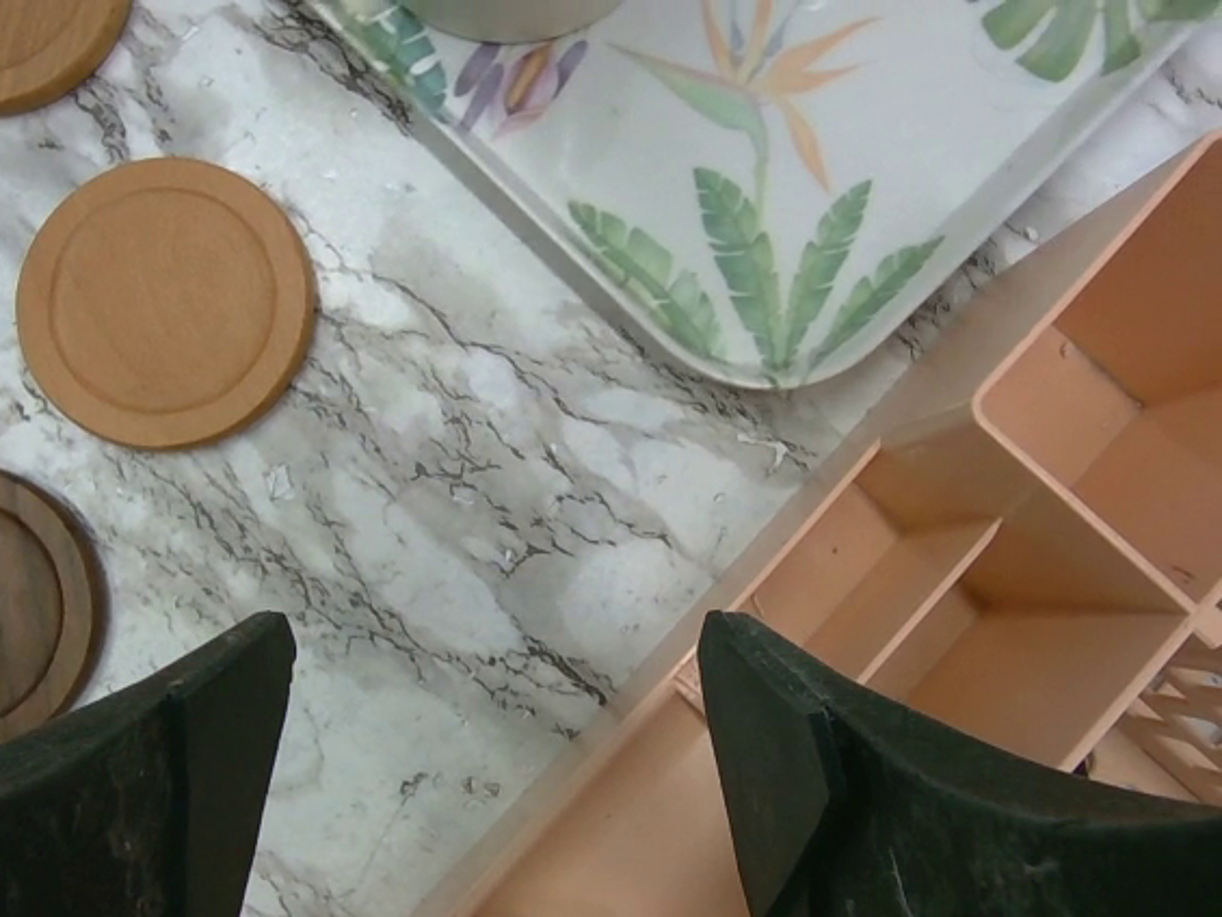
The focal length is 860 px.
Input: I'm wondering whether the tan wooden coaster near (167, 297) is less wide than 4 centimeters.
Output: no
Input: How far do you reckon the tray near (753, 178) is from the tan wooden coaster near (167, 297)? Use cm. Roughly is fine.
Output: Around 18 centimeters.
